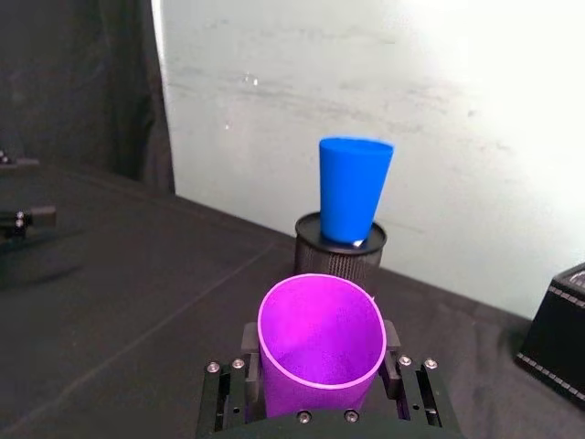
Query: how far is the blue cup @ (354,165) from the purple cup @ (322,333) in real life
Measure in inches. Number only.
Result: 5.8
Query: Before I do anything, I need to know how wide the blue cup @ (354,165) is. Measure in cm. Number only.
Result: 4.9
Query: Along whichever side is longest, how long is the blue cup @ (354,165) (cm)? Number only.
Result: 9.6
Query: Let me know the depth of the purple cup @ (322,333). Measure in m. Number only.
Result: 0.175
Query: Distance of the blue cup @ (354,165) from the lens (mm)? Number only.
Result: 279
